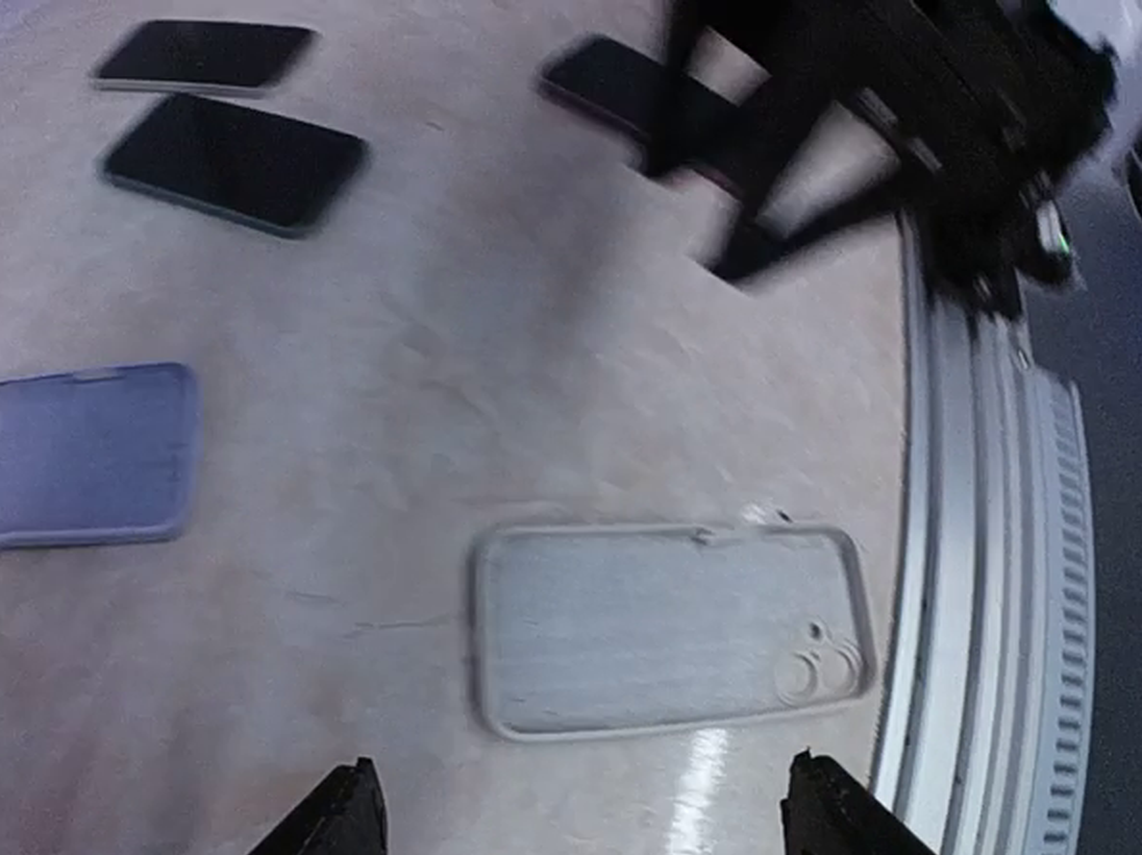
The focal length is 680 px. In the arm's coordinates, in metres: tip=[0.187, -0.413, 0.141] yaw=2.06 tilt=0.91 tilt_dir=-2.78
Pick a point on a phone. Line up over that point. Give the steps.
Phone: at (254, 168)
Where the gripper would land: (520, 779)
Error right in the image: about -0.137 m
Error up in the image: about 0.262 m
Image right, in the arm's axes = (cos(yaw), sin(yaw)) = (cos(2.06), sin(2.06)) = (-0.470, 0.883)
Image up, in the arm's axes = (-sin(yaw), cos(yaw)) = (-0.883, -0.470)
Move = error right * image right + error up * image up = -0.137 * (-0.470, 0.883) + 0.262 * (-0.883, -0.470) = (-0.167, -0.244) m
Goal = tip + move = (0.187, -0.413) + (-0.167, -0.244) = (0.020, -0.657) m
Distance to move = sqrt((-0.167)^2 + (-0.244)^2) = 0.296 m
Lined up to begin with (within 0.02 m)? 0.296 >= 0.02, so no
